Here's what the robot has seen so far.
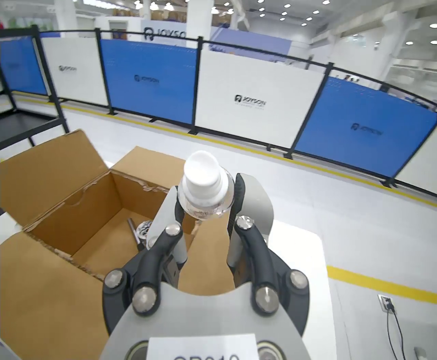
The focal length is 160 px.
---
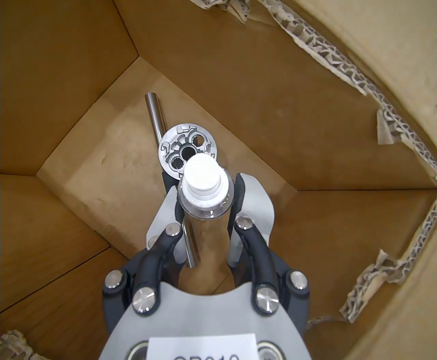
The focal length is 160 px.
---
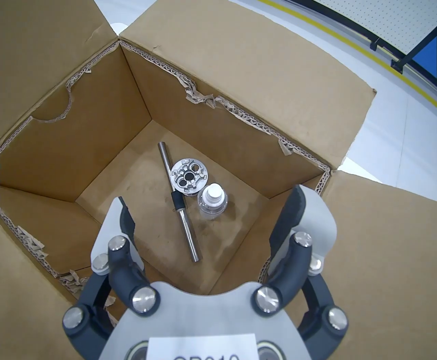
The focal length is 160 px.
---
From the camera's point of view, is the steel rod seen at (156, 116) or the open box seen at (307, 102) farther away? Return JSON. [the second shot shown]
{"value": "steel rod"}
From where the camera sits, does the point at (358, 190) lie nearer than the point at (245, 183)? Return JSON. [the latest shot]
{"value": true}
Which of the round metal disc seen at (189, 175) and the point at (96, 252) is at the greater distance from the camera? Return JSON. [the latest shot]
{"value": "round metal disc seen at (189, 175)"}
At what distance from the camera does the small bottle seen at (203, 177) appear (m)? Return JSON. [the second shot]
{"value_m": 0.08}
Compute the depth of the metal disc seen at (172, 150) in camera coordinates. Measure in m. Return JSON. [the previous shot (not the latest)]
{"value_m": 0.16}
